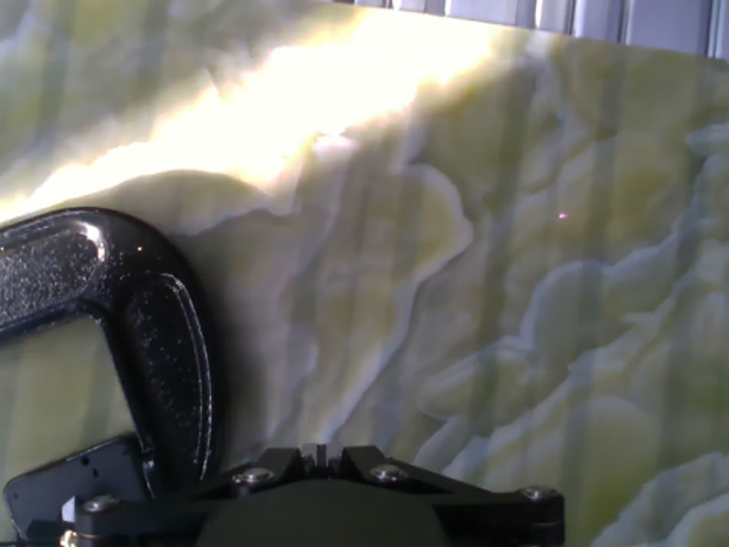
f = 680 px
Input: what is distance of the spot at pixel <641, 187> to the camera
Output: 0.302 m
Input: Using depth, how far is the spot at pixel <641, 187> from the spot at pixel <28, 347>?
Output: 0.270 m
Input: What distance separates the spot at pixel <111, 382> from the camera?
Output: 0.287 m
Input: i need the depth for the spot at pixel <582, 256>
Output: 0.299 m
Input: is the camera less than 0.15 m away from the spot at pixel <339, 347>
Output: No
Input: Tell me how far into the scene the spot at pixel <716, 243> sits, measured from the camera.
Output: 0.302 m
